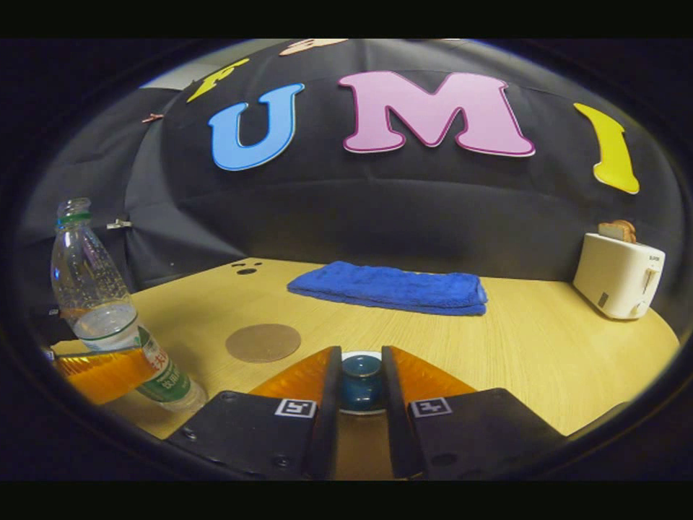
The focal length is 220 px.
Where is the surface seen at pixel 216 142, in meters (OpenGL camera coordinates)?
(-0.412, 0.430, -0.471)

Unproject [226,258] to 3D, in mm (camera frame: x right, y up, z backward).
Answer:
(-438, 17, -705)

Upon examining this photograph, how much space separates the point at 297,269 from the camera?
0.52 metres

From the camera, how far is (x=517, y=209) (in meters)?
0.32

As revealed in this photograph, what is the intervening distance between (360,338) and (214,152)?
0.71 meters

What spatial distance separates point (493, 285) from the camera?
363 mm

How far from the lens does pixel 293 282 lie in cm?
40.1

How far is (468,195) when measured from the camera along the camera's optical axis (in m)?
0.35

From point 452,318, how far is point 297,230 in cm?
42.2

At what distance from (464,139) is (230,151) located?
1.931 ft

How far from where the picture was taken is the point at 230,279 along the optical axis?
0.49 m

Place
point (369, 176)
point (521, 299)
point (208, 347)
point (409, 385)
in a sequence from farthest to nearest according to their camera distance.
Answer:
point (369, 176) → point (521, 299) → point (208, 347) → point (409, 385)

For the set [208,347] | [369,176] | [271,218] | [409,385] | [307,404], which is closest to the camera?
[307,404]

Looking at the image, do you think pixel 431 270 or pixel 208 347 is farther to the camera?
pixel 431 270

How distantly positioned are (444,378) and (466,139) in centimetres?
42.9

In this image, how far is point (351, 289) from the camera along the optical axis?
358 millimetres

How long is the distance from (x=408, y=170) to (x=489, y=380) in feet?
1.32

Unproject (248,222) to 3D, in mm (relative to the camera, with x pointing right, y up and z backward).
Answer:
(-290, 130, -592)

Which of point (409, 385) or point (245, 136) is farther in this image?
point (245, 136)

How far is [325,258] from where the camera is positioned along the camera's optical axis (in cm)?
55.4

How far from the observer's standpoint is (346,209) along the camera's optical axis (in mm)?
462

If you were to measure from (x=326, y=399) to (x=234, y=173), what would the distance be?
2.159 feet

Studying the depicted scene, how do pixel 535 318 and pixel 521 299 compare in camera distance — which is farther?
pixel 521 299
